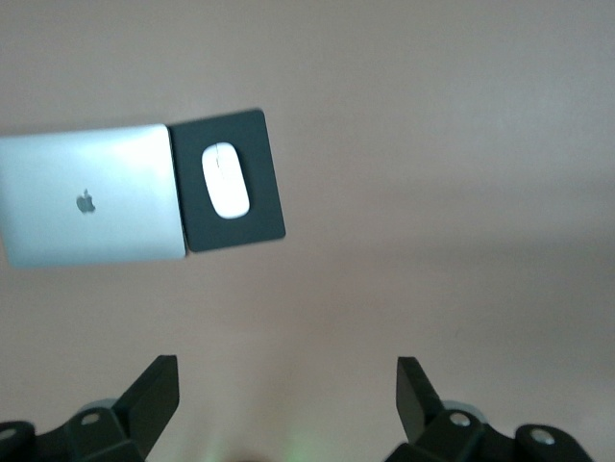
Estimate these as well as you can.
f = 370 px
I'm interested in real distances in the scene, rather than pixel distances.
How far would I have to move to get from the spot at pixel (114,339) to the spot at pixel (427,306) in a straight line? Round it. -> 55 cm.
Please report the distance between the lens and the spot at pixel (49,172). Round it. -> 58 cm.
What distance is the spot at pixel (579,208) from the camera at? Round it. -> 59 cm.
How far off is the spot at pixel (536,336) from whoever took this picture? Round it. -> 64 cm.
i need the depth for the spot at pixel (114,339)
Round it. -> 65 cm.
